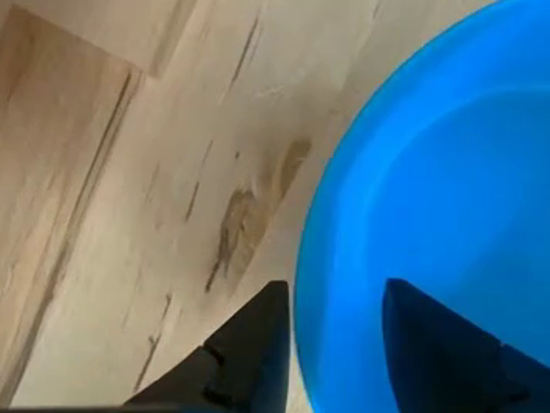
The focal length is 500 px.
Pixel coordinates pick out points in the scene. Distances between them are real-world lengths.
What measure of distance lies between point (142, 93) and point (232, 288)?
5.9 centimetres

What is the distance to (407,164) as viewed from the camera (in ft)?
0.410

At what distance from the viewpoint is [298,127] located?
13.6cm

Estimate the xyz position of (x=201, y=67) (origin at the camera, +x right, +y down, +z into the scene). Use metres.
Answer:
(-0.020, -0.037, 0.136)

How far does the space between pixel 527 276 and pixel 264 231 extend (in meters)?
0.072

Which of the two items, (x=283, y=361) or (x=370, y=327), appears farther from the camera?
(x=370, y=327)

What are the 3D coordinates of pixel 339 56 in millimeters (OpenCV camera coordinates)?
(17, -40, 133)

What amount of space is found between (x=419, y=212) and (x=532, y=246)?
0.032 metres

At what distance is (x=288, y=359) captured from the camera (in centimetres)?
9.1

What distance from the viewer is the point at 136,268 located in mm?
144

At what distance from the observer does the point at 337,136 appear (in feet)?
0.446

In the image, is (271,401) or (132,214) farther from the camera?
(132,214)

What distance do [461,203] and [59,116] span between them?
0.362 ft

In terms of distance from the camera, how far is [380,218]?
127mm

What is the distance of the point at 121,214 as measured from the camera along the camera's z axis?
0.466 ft

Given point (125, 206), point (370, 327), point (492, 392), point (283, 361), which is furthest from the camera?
point (125, 206)

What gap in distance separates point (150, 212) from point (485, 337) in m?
0.096

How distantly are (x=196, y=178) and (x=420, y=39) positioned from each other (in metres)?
0.071

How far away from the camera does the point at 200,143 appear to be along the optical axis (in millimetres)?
138

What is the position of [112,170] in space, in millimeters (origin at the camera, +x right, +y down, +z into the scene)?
(-45, -10, 140)

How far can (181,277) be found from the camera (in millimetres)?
143

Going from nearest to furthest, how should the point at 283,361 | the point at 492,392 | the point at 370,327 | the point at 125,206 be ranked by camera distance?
1. the point at 492,392
2. the point at 283,361
3. the point at 370,327
4. the point at 125,206
